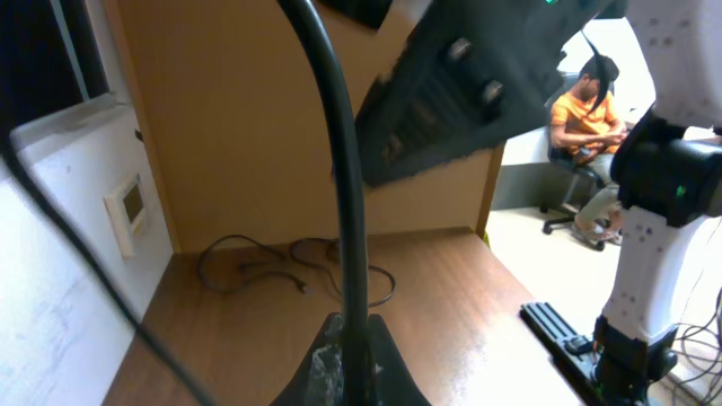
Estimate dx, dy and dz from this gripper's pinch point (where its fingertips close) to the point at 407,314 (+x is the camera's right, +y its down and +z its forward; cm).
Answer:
(9.4, 18.8, 64.0)

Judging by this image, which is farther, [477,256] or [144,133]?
[477,256]

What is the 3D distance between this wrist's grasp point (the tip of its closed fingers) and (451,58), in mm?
108

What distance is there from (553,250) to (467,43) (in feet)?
9.146

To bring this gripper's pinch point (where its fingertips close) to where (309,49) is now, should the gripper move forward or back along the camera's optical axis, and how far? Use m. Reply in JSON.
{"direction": "back", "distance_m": 0.018}

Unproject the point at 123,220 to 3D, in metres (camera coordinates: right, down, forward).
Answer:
(-0.413, 0.029, 0.630)

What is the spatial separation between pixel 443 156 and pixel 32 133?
608 millimetres

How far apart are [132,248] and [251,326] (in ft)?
0.842

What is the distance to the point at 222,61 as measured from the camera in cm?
74.9

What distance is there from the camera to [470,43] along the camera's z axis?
0.139 meters

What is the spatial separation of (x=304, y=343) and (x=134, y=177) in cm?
45.4

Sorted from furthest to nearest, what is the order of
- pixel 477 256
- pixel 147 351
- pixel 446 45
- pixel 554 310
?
pixel 477 256, pixel 554 310, pixel 147 351, pixel 446 45

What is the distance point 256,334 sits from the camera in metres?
0.680

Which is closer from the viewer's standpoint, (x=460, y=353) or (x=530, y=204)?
(x=460, y=353)

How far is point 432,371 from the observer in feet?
2.002

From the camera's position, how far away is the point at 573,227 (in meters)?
2.838

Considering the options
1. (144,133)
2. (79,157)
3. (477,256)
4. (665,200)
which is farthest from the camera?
(477,256)

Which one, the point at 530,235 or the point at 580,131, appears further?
the point at 530,235

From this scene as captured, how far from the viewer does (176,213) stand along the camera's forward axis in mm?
888

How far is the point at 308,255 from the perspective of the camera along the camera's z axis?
917 mm

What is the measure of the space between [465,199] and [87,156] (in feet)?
2.774

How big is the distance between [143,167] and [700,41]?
877 millimetres

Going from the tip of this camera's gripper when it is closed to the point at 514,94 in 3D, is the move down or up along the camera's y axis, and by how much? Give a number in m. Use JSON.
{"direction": "up", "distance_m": 0.077}

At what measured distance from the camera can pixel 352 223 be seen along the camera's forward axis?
8.3 centimetres

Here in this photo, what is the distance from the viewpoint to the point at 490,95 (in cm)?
14.4

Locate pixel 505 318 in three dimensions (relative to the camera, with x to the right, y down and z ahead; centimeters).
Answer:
(28.7, 22.9, 72.5)

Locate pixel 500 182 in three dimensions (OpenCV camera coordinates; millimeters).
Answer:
(1123, -175, 2964)
